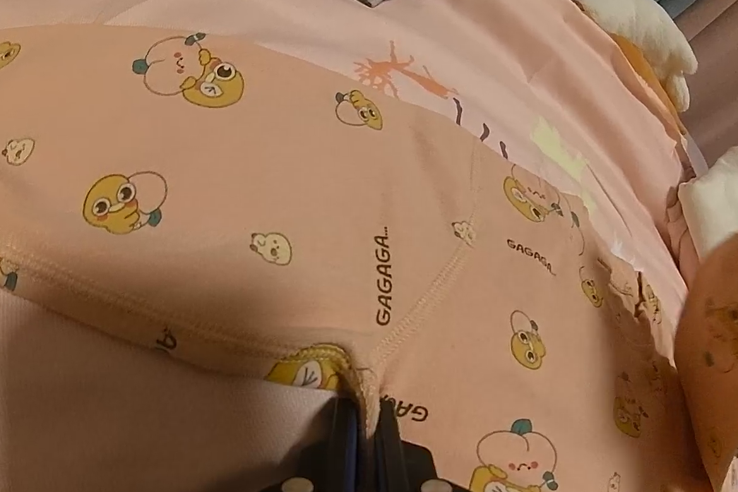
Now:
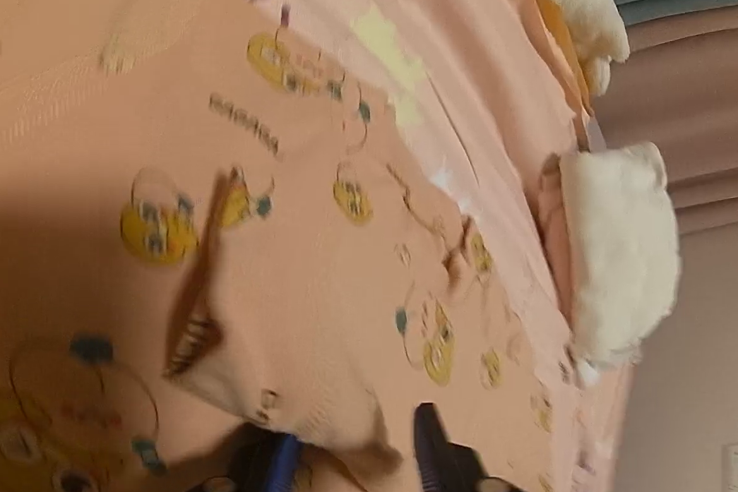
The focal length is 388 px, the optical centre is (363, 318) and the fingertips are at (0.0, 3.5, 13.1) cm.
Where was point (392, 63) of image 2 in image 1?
[565, 163]
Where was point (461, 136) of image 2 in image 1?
[615, 204]
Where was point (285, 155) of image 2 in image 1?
[556, 271]
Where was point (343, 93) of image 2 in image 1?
[561, 210]
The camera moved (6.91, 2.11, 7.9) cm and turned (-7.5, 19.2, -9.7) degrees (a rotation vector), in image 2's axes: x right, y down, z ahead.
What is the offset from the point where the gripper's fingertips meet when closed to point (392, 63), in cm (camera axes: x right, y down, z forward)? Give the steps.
Same point in image 1: (565, 163)
Lens distortion: too large to triangulate
Depth ≈ 19.7 cm
Right of the camera ≈ 1.8 cm
Down from the camera ≈ -15.4 cm
From the fingertips = (right, down, depth) - fingertips = (1.8, -15.4, 19.7) - (0.0, 3.5, 13.1) = (1.8, -18.9, 6.6) cm
Between the fingers? no
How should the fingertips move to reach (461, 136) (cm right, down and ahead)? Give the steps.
Same point in image 1: (615, 204)
Lens distortion: too large to triangulate
Depth ≈ 25.8 cm
Right of the camera ≈ 7.3 cm
Down from the camera ≈ -13.5 cm
From the fingertips = (right, down, depth) - fingertips = (7.3, -13.5, 25.8) - (0.0, 3.5, 13.1) = (7.3, -17.0, 12.7) cm
Between the fingers? no
